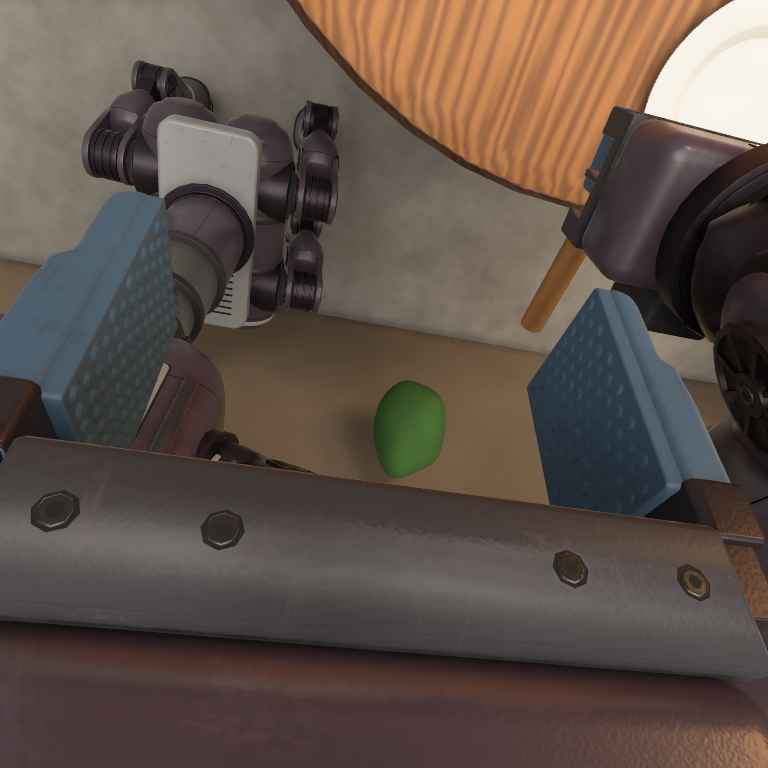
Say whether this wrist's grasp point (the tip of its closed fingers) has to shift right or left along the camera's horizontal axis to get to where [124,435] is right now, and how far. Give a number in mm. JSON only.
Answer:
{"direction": "left", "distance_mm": 50}

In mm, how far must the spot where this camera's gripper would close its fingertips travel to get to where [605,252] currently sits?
114

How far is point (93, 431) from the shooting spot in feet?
0.293

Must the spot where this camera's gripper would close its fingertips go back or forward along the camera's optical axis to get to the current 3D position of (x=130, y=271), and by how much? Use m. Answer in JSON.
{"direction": "back", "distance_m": 0.035}

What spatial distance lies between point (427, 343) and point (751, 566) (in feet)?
5.968

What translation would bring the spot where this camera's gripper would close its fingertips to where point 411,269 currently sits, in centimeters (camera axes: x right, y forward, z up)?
(9.5, 167.3, 36.7)

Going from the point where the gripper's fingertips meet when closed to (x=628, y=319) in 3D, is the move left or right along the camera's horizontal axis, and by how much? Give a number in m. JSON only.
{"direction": "right", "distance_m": 0.055}

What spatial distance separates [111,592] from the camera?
5.4 cm

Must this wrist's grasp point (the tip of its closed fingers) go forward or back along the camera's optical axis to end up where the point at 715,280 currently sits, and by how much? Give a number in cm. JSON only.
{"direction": "forward", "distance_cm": 3.7}

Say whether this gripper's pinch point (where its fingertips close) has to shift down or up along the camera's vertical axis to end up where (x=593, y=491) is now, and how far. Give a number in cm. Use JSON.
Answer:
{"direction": "down", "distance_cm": 4.1}

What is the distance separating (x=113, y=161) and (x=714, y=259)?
1.163 m

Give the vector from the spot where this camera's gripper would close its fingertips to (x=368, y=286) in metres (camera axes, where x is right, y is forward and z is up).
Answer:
(-0.051, 1.706, 0.316)

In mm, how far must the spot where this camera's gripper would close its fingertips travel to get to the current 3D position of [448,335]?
1856

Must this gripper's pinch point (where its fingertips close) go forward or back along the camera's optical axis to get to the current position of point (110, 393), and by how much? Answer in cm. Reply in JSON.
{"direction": "back", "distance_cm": 3.7}

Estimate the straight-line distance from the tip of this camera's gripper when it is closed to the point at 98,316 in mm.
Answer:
63

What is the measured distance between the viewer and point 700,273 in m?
0.174

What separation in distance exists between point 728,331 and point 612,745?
4.90 inches

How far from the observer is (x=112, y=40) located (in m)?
1.393

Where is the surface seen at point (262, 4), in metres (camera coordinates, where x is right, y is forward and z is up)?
(-0.308, 1.358, 0.963)

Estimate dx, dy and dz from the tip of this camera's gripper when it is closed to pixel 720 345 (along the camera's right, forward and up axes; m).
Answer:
(0.099, 0.024, -0.007)
